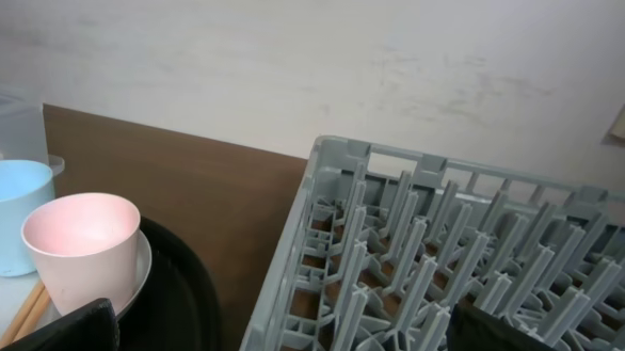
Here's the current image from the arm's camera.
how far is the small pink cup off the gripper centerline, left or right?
left: 16.3cm
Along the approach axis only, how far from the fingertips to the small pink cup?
16.8cm
